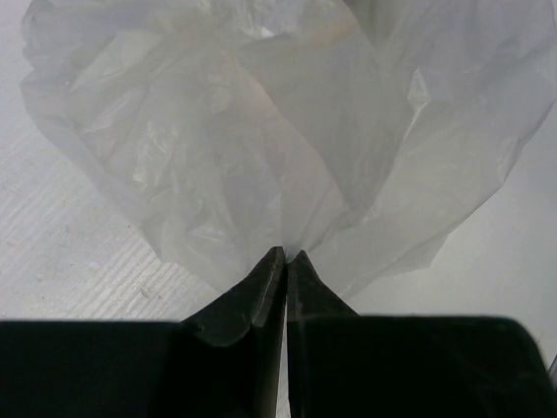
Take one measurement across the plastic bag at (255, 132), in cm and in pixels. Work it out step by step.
True size ≈ 31.5 cm
Opposite edges: (42, 132), (532, 132)
Apparent size = 532 - 42 = 490 px
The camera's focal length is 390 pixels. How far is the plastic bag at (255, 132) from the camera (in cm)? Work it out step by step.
Distance from the camera = focal length * true size / apparent size = 390 * 31.5 / 490 = 25.1 cm
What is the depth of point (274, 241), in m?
0.214
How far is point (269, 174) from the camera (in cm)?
22.5
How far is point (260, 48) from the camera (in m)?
0.242
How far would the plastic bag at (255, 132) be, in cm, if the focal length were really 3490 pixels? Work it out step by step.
Distance from the camera = focal length * true size / apparent size = 3490 * 31.5 / 490 = 224.4 cm
